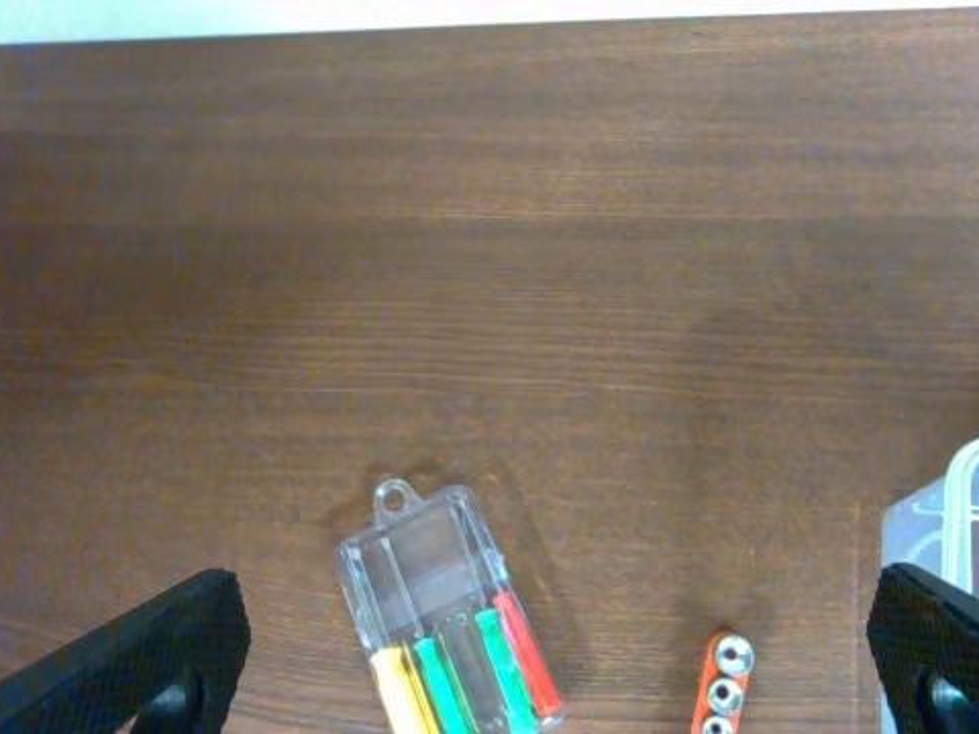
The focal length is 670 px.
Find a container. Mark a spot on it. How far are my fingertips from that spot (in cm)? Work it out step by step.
Where the fingertips would meet: at (555, 604), depth: about 9.5 cm
Container: at (459, 665), depth: about 29.8 cm
Forward = object depth - fingertip depth = 29.8 - 9.5 = 20.3 cm
Right of the fingertips: about -4.5 cm
Down from the fingertips: about 10.0 cm
Distance = sqrt(forward^2 + right^2 + down^2) = sqrt(20.3^2 + (-4.5)^2 + 10.0^2) = 23.1 cm
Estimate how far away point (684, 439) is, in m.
0.329
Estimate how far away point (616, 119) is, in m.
0.398
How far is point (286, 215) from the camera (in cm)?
39.9
